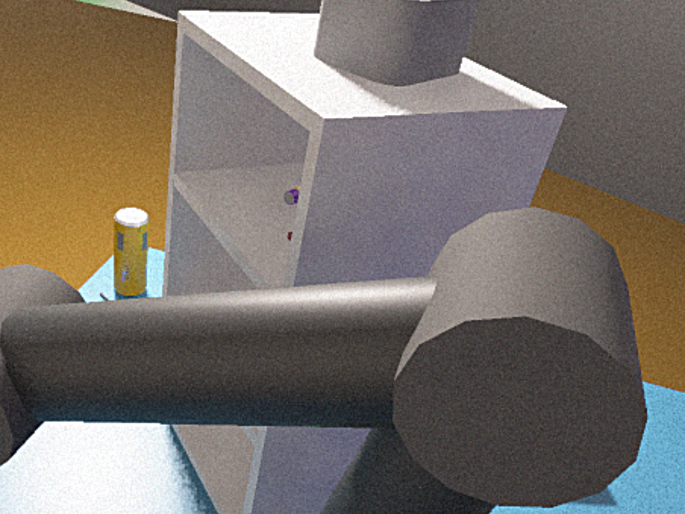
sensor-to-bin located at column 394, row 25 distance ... 56.7cm.
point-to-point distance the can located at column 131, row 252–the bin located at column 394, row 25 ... 63.0cm.
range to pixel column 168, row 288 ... 82.2cm.
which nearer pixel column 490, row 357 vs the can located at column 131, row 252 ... Pixel column 490, row 357.
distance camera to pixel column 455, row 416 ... 33.4cm.
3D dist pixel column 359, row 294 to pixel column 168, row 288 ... 49.0cm.
